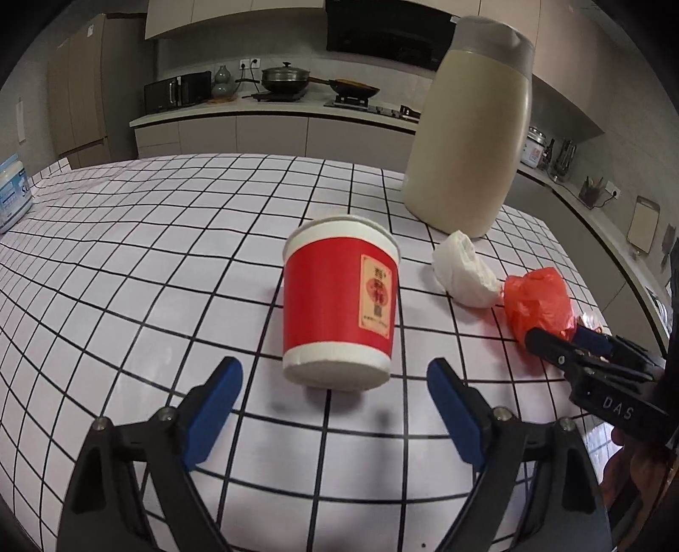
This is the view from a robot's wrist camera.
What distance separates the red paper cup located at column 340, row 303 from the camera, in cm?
11.4
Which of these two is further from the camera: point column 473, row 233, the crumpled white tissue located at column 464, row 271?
point column 473, row 233
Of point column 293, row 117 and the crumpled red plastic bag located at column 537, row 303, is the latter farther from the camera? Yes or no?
No
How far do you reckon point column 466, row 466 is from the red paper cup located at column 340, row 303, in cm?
12.0
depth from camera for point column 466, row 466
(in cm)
10.8
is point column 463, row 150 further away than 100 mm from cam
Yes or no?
Yes
